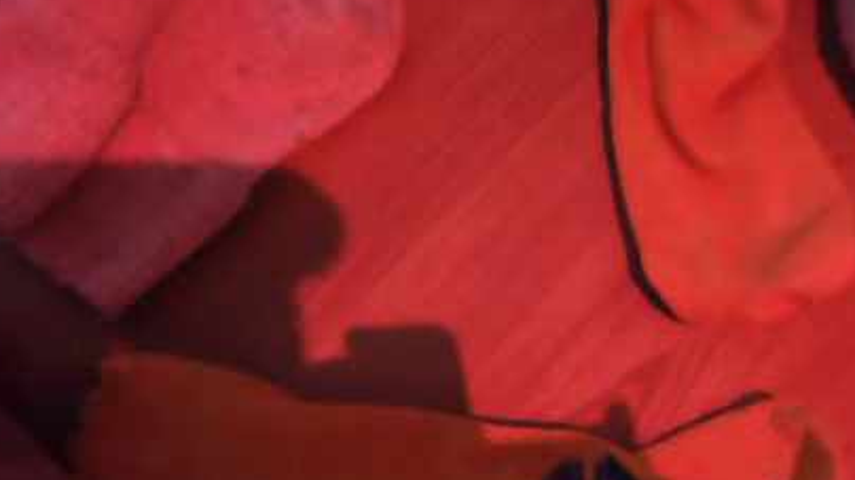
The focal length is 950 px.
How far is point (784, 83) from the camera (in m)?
0.300
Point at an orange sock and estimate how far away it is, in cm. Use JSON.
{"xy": [737, 201], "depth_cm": 29.3}
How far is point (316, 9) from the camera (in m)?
0.280
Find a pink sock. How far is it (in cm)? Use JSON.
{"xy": [115, 106], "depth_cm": 25.5}
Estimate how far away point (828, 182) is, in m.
0.282
